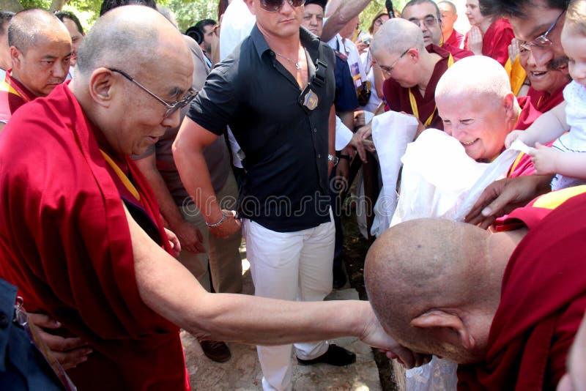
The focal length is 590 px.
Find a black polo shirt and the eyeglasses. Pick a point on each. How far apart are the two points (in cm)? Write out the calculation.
Black polo shirt: at (274, 131), depth: about 145.5 cm
Eyeglasses: at (168, 105), depth: about 108.6 cm
Gap in the image plane: about 18.3 cm
Depth gap = 145.5 - 108.6 = 36.9 cm
Straight-line distance = sqrt(gap in the image plane^2 + depth gap^2) = sqrt(18.3^2 + 36.9^2) = 41.2 cm
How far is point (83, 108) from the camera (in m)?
1.072
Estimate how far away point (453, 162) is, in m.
1.229
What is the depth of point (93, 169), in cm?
99.4
